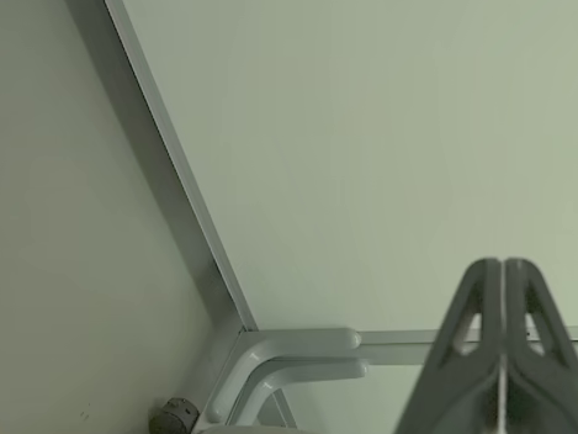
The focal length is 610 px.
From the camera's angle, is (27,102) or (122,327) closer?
(27,102)

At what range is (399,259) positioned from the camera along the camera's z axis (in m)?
0.820

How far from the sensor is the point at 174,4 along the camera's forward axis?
0.722 meters

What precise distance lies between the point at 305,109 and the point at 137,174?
25.7cm

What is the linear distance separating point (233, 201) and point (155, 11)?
0.244 metres

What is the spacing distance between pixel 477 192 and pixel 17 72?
19.84 inches

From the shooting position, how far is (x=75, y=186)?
0.777m

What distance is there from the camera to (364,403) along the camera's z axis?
1007mm

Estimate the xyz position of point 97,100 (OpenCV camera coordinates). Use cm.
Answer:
(-21.6, -13.7, 81.7)

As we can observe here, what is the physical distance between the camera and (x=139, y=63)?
0.777 m

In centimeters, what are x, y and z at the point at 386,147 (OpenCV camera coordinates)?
(11.5, -8.5, 73.4)

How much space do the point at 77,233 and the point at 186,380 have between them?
11.43 inches

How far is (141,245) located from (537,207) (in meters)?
0.518

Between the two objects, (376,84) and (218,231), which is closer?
(376,84)

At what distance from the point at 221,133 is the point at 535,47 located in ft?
1.283

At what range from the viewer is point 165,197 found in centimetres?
93.1

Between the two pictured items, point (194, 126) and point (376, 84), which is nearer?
point (376, 84)

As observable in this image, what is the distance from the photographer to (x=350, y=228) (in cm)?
81.6

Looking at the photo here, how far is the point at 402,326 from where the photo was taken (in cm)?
88.7

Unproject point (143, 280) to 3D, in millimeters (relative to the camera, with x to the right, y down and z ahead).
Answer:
(-181, 84, 876)

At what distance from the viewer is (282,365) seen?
98.3cm
